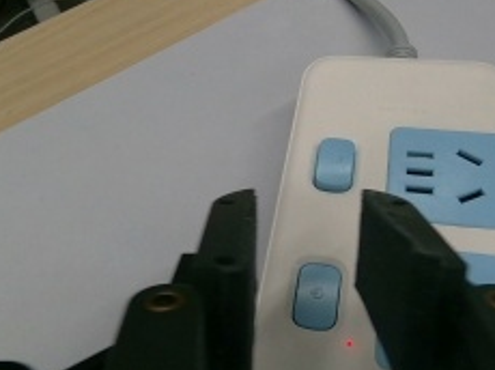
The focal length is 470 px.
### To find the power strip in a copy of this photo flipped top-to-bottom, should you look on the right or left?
Right

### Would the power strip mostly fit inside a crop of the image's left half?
No

